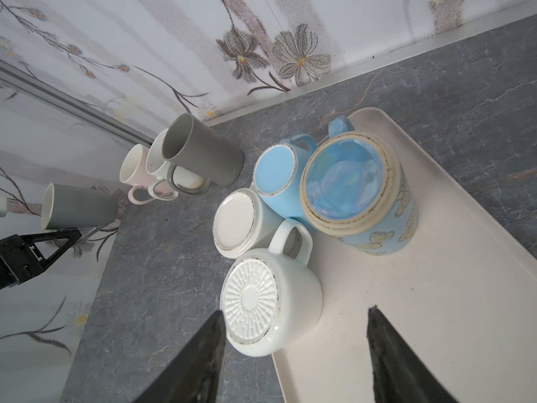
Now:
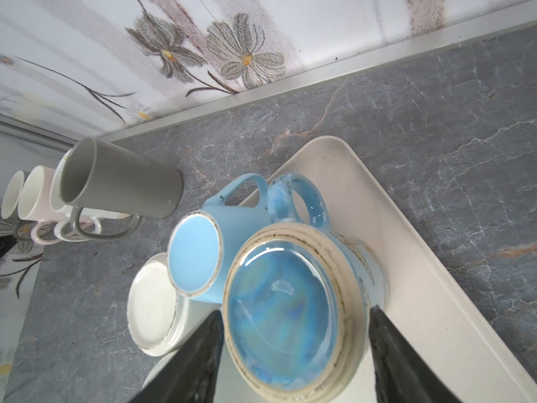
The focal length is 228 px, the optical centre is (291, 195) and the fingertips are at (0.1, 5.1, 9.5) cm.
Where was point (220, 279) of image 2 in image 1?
[295, 180]
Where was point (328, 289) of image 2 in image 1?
[376, 156]
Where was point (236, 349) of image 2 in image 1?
[311, 208]
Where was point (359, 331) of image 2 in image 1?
[396, 175]
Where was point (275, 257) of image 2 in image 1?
[339, 148]
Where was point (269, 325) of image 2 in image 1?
[335, 187]
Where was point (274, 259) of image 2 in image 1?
[339, 149]
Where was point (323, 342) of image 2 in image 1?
[373, 185]
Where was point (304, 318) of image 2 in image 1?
[360, 175]
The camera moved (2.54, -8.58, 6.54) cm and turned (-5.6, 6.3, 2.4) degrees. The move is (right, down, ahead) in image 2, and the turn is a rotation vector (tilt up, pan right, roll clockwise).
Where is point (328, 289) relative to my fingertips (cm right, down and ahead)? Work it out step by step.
In image 1: (376, 156)
Lens distortion: small
With the camera's turn undone = (376, 156) rotated by (5.6, -6.3, -2.4) degrees = (348, 131)
Disparity in y = 131 - 289 = -158 px
Pixels from centre = 131 - 195 = -64 px
Depth = (focal length · move down - pixels from centre · move ahead) / disparity = (228 · (-8.58) - (-64) · 6.54) / (-158) = (-1956.24 - (-418.56)) / (-158) = -1537.68 / (-158) = 9.7 cm
Right of the camera ≈ 1.6 cm
Down from the camera ≈ 3.7 cm
From the fingertips = (right, down, depth) - fingertips = (1.6, 3.7, 9.7) - (0.1, 5.1, 9.5) = (1.5, -1.4, 0.2) cm
Between the fingers? maybe
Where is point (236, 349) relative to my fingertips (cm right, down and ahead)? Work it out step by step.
In image 1: (311, 208)
Lens distortion: small
With the camera's turn undone = (311, 208) rotated by (5.6, -6.3, -2.4) degrees = (286, 185)
Disparity in y = 185 - 349 = -164 px
Pixels from centre = 185 - 195 = -10 px
Depth = (focal length · move down - pixels from centre · move ahead) / disparity = (228 · (-8.58) - (-10) · 6.54) / (-164) = (-1956.24 - (-65.4)) / (-164) = -1890.84 / (-164) = 11.5 cm
Right of the camera ≈ -2.8 cm
Down from the camera ≈ 7.3 cm
From the fingertips = (right, down, depth) - fingertips = (-2.8, 7.3, 11.5) - (0.1, 5.1, 9.5) = (-2.9, 2.2, 2.0) cm
Between the fingers? no
